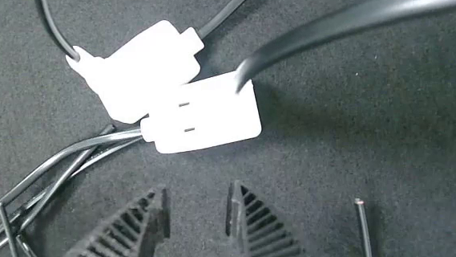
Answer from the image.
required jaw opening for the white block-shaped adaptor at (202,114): 3.0 centimetres.
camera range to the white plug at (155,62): 17.2 centimetres.
